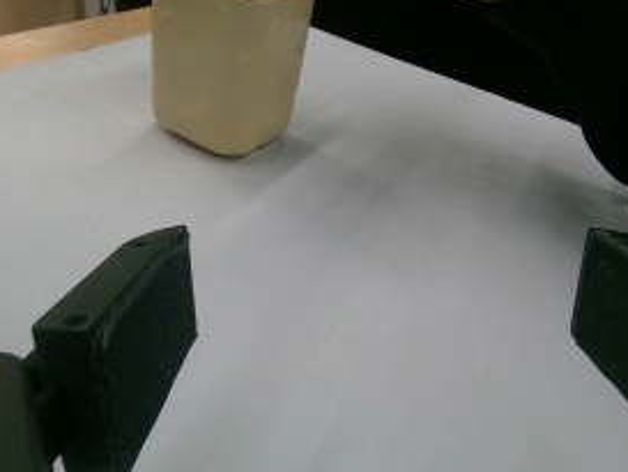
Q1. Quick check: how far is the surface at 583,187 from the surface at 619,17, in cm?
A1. About 17 cm

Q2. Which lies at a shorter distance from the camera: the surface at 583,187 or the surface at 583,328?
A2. The surface at 583,328

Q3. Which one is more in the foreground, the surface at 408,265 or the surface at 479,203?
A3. The surface at 408,265

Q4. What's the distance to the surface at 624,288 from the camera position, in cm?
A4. About 8 cm

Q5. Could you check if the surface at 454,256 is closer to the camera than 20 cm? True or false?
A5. False

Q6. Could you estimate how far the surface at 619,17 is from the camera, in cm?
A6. About 31 cm

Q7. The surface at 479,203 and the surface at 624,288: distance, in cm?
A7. About 31 cm

